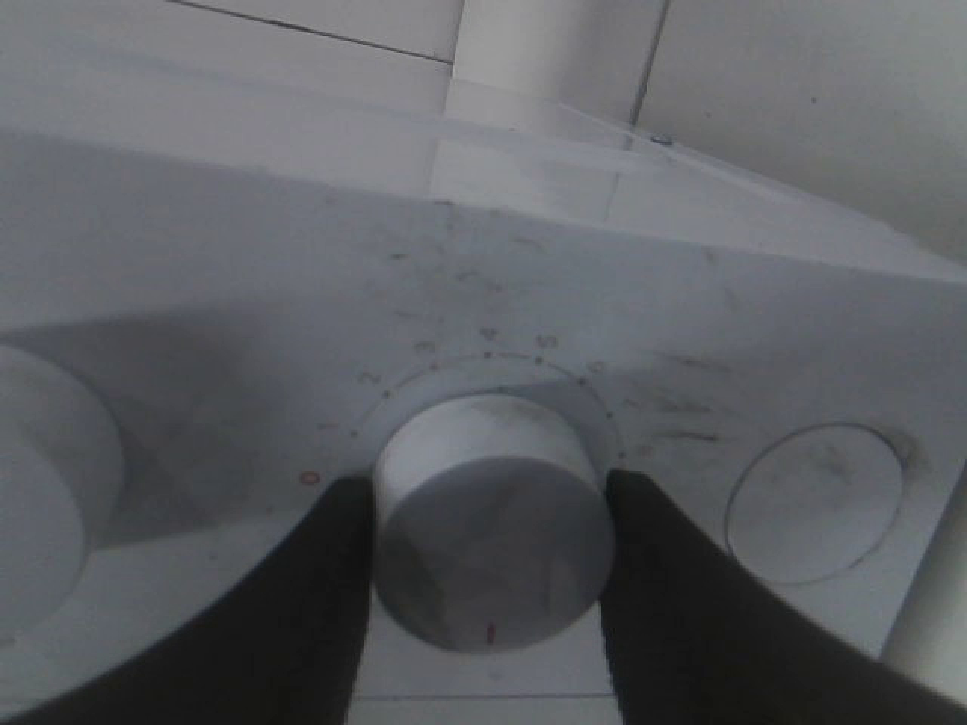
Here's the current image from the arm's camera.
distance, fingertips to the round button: 6.6 centimetres.
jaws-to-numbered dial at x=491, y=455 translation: 0.1 centimetres to the right; 2.0 centimetres up; 1.1 centimetres back.
